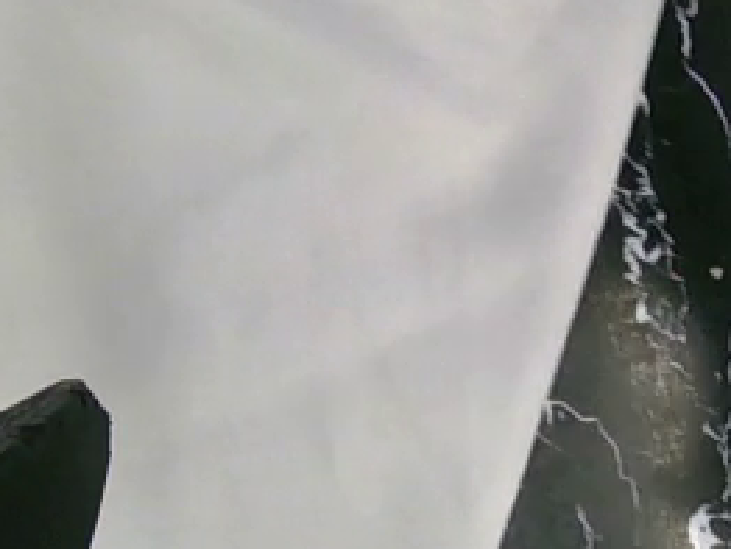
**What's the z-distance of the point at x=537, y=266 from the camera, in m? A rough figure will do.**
The camera is 0.39 m from the point at x=537, y=266.

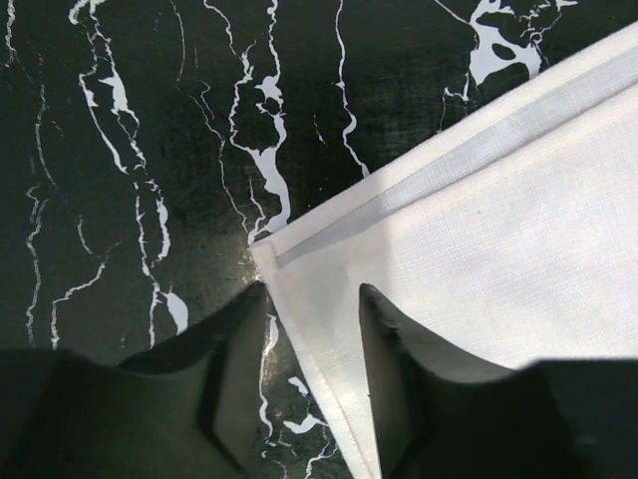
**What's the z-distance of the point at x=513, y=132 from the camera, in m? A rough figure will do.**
The camera is 0.15 m from the point at x=513, y=132.

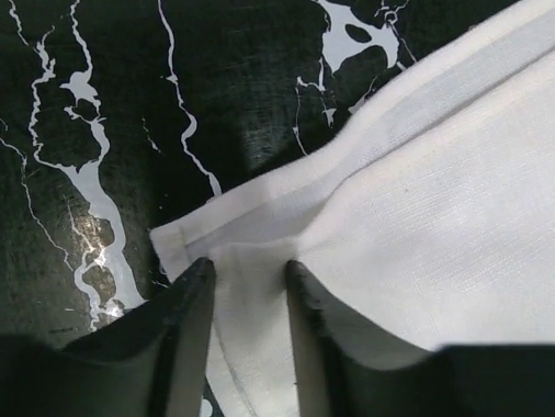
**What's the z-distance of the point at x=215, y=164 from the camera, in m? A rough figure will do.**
The camera is 0.15 m from the point at x=215, y=164.

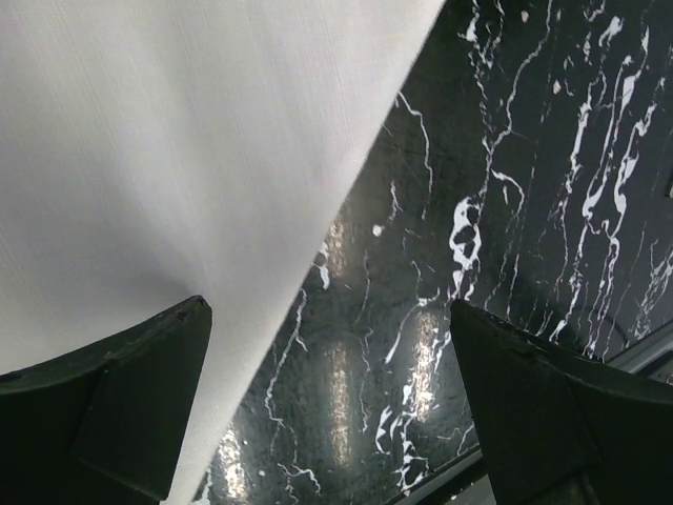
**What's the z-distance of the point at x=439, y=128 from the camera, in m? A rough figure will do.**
The camera is 0.19 m from the point at x=439, y=128.

